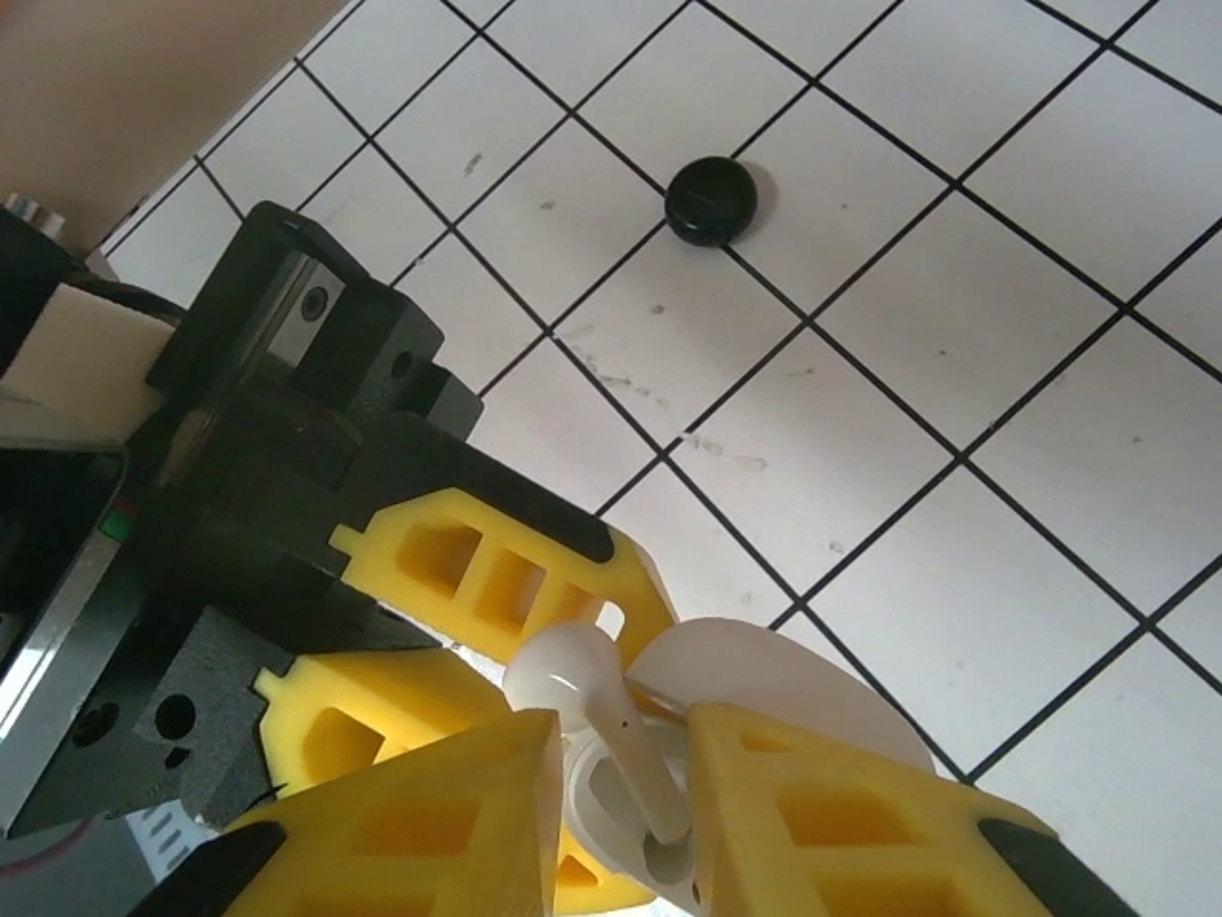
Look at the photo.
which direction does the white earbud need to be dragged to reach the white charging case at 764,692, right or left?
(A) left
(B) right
B
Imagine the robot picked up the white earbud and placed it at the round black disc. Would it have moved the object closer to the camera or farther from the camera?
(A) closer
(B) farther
B
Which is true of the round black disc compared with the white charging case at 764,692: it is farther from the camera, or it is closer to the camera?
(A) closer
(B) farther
B
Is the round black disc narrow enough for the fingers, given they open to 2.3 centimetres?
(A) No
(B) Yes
A
